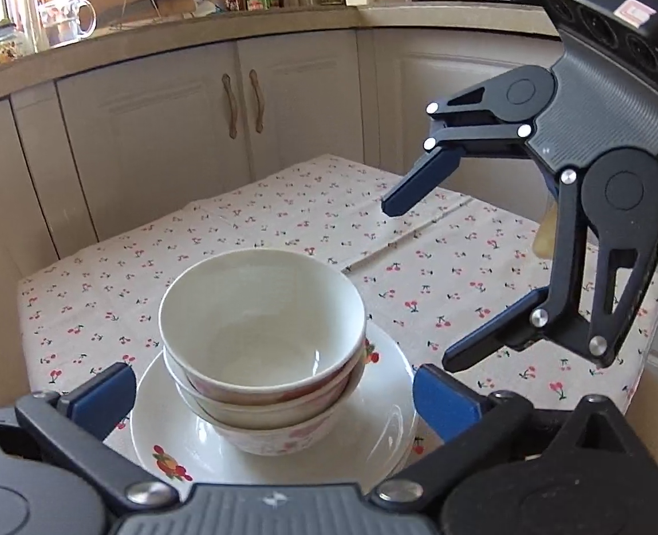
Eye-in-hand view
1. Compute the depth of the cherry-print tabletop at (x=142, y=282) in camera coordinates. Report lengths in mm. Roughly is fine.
449 millimetres
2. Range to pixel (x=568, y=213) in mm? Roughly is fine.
155 millimetres
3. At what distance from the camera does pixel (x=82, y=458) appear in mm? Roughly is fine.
61 millimetres
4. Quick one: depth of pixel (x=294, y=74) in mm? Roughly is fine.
935 millimetres
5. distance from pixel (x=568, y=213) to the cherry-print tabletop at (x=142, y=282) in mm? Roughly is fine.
428 millimetres
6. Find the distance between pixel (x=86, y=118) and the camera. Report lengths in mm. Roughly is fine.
648 millimetres
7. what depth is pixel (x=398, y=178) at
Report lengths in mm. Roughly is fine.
658 millimetres
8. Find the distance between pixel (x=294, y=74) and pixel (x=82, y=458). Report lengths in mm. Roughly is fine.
1002 millimetres
